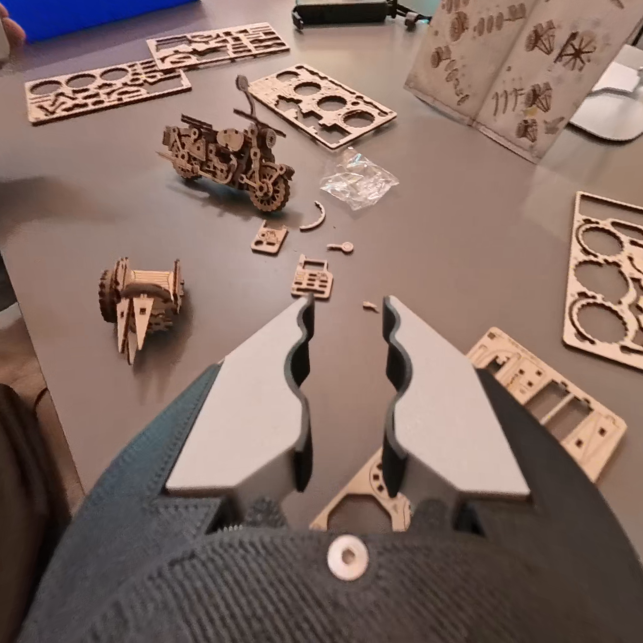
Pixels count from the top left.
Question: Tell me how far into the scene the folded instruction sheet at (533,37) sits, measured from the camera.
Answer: 285mm.

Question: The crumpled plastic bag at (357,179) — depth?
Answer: 303mm.

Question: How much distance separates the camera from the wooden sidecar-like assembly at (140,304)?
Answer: 209mm.

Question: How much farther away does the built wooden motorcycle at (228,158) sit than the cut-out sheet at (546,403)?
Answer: 100mm.

